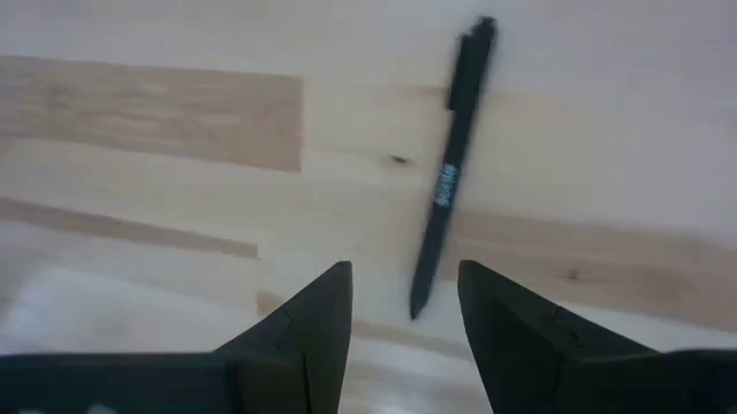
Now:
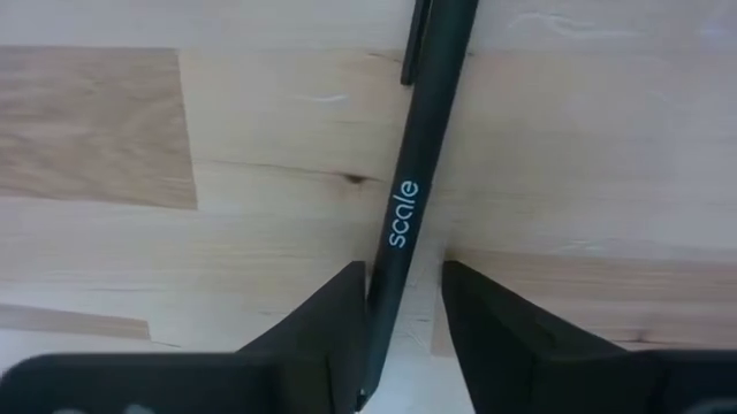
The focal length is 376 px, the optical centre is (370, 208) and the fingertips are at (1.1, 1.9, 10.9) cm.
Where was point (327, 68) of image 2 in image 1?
[397, 97]
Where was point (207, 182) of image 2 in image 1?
[310, 158]
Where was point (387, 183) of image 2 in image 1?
[428, 165]
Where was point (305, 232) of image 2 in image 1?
[367, 192]
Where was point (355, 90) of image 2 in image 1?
[412, 111]
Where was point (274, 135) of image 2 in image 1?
[357, 132]
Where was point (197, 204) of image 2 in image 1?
[301, 170]
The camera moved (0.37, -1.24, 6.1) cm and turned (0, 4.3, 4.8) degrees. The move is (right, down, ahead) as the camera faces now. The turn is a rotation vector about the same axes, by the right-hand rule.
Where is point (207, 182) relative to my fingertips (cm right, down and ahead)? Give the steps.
In image 1: (310, 158)
Lens distortion: small
With the camera's turn undone = (310, 158) rotated by (0, -4.3, -4.8) degrees = (277, 164)
Disparity in x = 277 - 207 = 70 px
Pixels from centre = 277 - 370 = -93 px
Depth = (focal length * move right - pixels from centre * move ahead) / disparity = (376 * 0.37 - (-93) * 6.1) / 70 = (139.12 - (-567.3)) / 70 = 706.42 / 70 = 10.1 cm
Right of the camera = (x - centre x) * depth / focal length = (207 - 370) * 10.1 / 376 = -4.4 cm
Down from the camera = (y - centre y) * depth / focal length = (182 - 208) * 10.1 / 376 = -0.7 cm
From the fingertips = (right, down, depth) - fingertips = (-4.4, -0.7, 10.1) - (1.1, 1.9, 10.9) = (-5.5, -2.6, -0.8) cm
Would closing now pinch that exact spot? no
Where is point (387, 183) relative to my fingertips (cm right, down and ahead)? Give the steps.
In image 1: (428, 165)
Lens distortion: small
With the camera's turn undone = (428, 165) rotated by (0, -4.3, -4.8) degrees = (396, 162)
Disparity in y = 162 - 183 = -21 px
Pixels from centre = 162 - 208 = -46 px
Depth = (focal length * move down - pixels from centre * move ahead) / disparity = (376 * (-1.24) - (-46) * 6.1) / (-21) = (-466.24 - (-280.6)) / (-21) = -185.64 / (-21) = 8.8 cm
Right of the camera = (x - centre x) * depth / focal length = (387 - 370) * 8.8 / 376 = 0.4 cm
Down from the camera = (y - centre y) * depth / focal length = (183 - 208) * 8.8 / 376 = -0.6 cm
From the fingertips = (right, down, depth) - fingertips = (0.4, -0.6, 8.8) - (1.1, 1.9, 10.9) = (-0.7, -2.5, -2.1) cm
Would closing now pinch that exact spot? no
